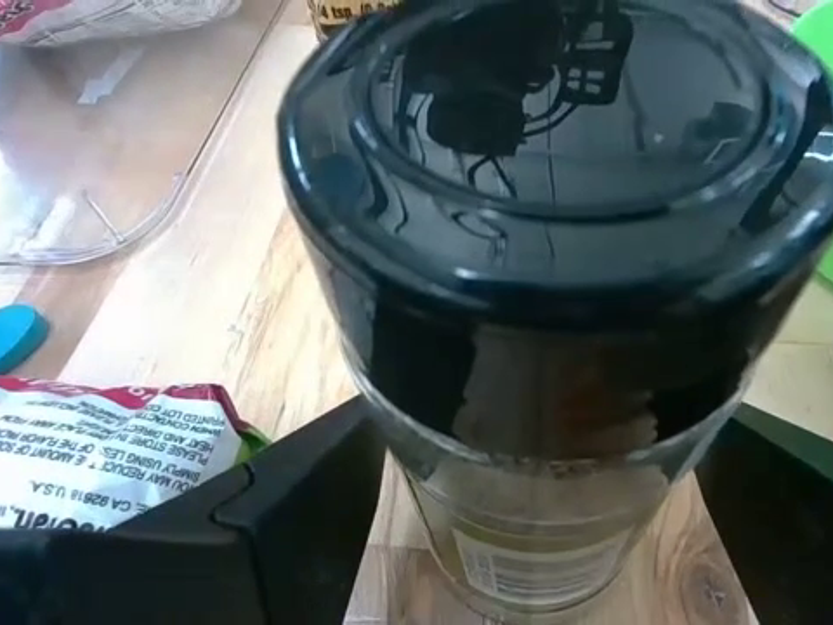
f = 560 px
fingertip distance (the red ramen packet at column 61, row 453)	87mm
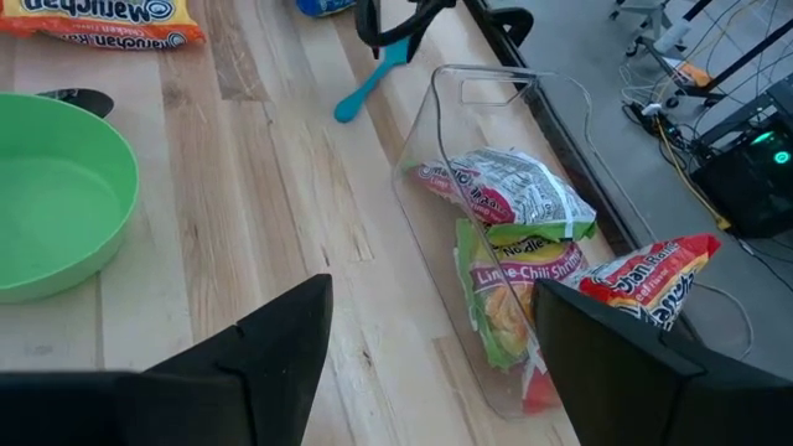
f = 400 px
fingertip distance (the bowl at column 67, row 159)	270mm
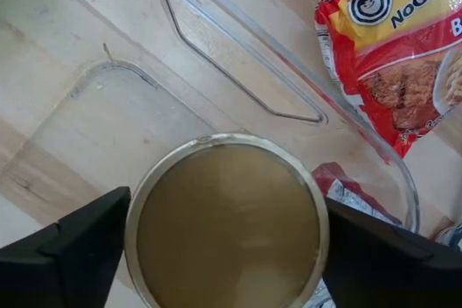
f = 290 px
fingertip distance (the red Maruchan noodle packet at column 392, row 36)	152mm
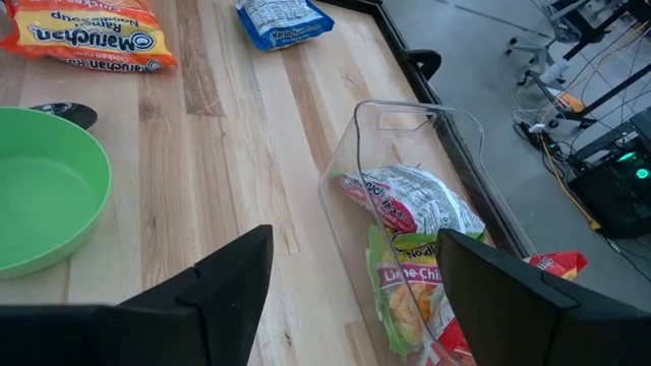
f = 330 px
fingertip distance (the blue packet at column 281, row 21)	405mm
